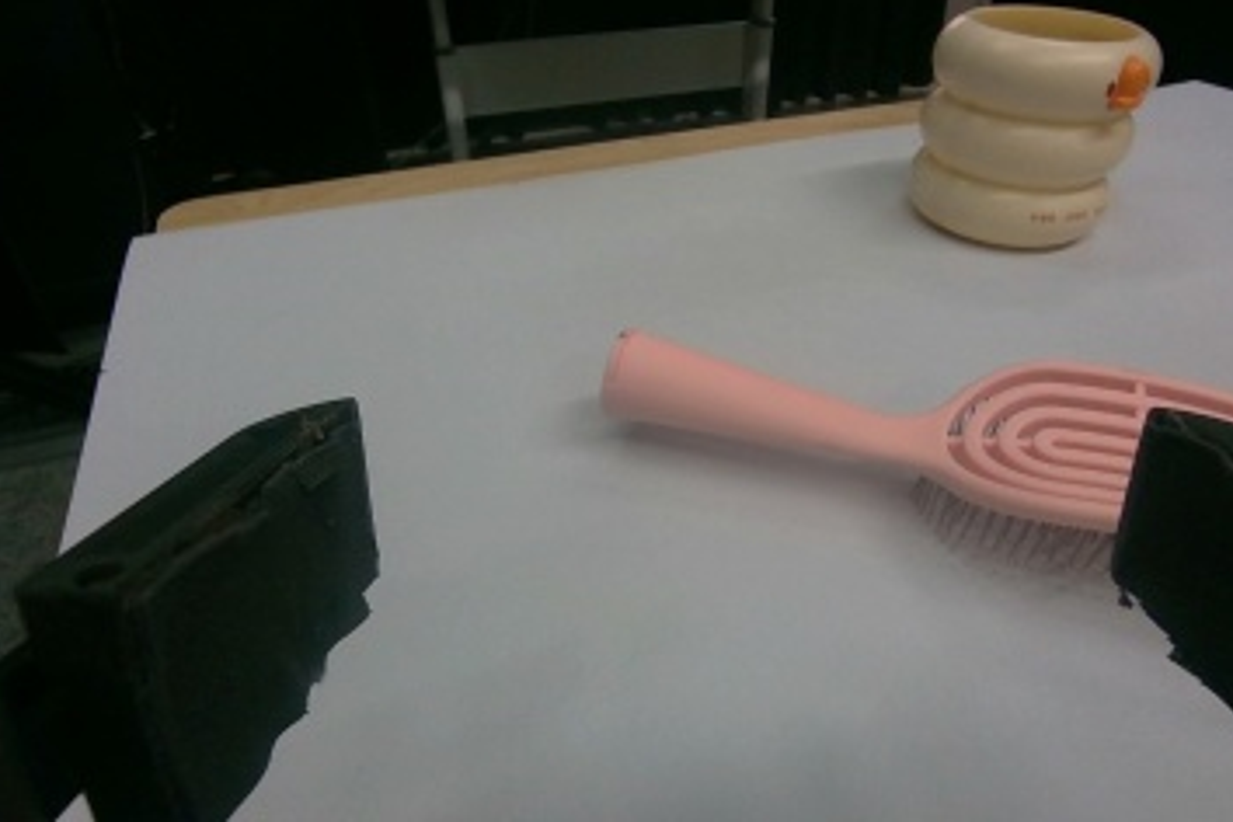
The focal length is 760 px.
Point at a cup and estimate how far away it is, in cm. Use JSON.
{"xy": [1043, 67], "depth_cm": 33.6}
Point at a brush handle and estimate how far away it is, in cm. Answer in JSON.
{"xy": [673, 388], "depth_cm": 24.4}
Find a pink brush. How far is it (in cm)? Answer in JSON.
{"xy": [1029, 444], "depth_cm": 22.6}
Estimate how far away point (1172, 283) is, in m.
0.366
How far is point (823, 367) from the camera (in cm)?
30.5
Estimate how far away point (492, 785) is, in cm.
17.4
